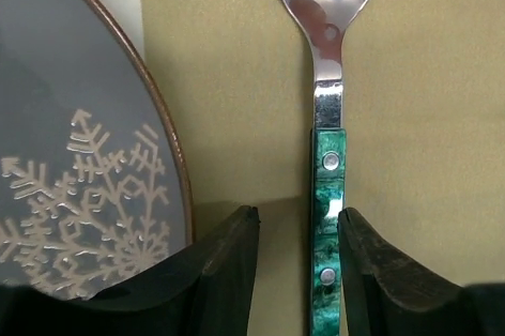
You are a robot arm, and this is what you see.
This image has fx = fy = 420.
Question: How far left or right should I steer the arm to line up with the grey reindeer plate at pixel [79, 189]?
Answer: Left: 6.9 centimetres.

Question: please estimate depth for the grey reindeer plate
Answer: 13.2 centimetres.

